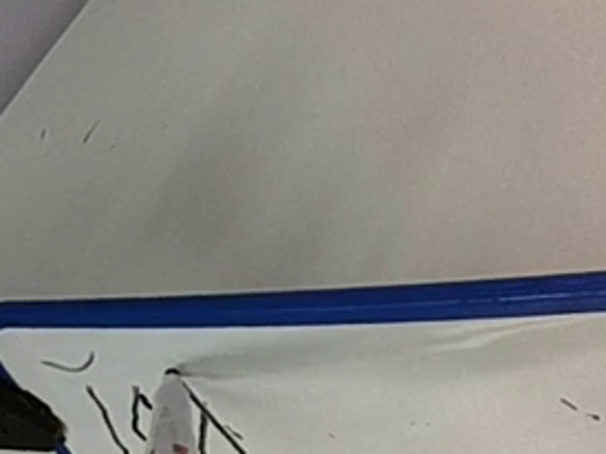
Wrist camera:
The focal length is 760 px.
What distance separates the spot at (x=552, y=296) from the camera?
A. 12.9 centimetres
B. 6.6 centimetres
C. 3.4 centimetres
D. 1.7 centimetres
=> A.
Please identify which of the spot at (x=29, y=49) and the spot at (x=444, y=400) is nearest the camera.
A. the spot at (x=444, y=400)
B. the spot at (x=29, y=49)
=> A.
Which is nearer to the camera, would you say: the spot at (x=600, y=388) or the spot at (x=76, y=14)?
A. the spot at (x=76, y=14)
B. the spot at (x=600, y=388)
=> B.
Along the viewing direction, how far away is the spot at (x=115, y=322)?
A. 24.4 centimetres
B. 34.9 centimetres
C. 17.0 centimetres
D. 11.9 centimetres
=> C.
Depth estimate for the spot at (x=430, y=446), please.
A. 1.8 centimetres
B. 16.7 centimetres
C. 7.9 centimetres
D. 3.7 centimetres
=> B.
Any idea how far the spot at (x=29, y=49) is from the spot at (x=430, y=446)?
A. 71.4 centimetres
B. 39.8 centimetres
=> A.
